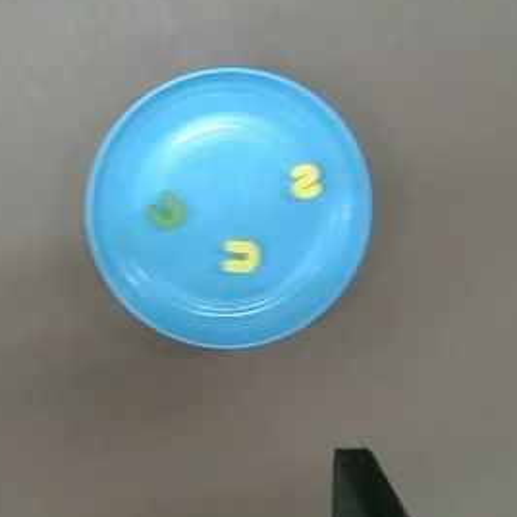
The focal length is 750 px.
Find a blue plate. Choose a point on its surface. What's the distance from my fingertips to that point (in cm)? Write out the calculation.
Where the fingertips would meet: at (115, 464), depth ≈ 16.4 cm
Blue plate: at (226, 213), depth ≈ 54.0 cm
Forward = object depth - fingertip depth = 54.0 - 16.4 = 37.6 cm
Right of the fingertips ≈ 5.7 cm
Down from the fingertips ≈ -4.0 cm
Total distance = sqrt(forward^2 + right^2 + down^2) = sqrt(37.6^2 + 5.7^2 + (-4.0)^2) = 38.2 cm
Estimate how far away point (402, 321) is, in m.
0.558
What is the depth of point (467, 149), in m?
0.547
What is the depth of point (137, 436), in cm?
55.8
